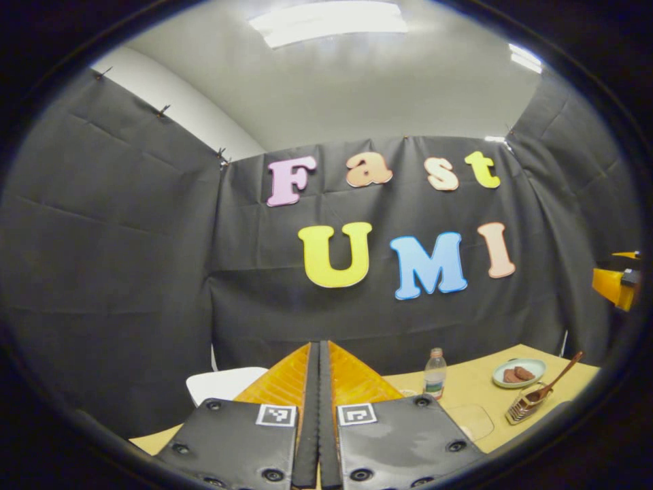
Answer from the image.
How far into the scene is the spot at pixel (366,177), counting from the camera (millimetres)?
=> 1132 mm.
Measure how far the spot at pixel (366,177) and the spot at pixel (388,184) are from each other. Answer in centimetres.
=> 13.0 cm.
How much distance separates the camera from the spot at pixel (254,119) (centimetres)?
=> 260.1 cm.
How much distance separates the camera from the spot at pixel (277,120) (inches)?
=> 102.2 in.
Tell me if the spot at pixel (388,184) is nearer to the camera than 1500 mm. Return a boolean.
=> True
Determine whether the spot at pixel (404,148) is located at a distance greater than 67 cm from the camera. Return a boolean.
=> True
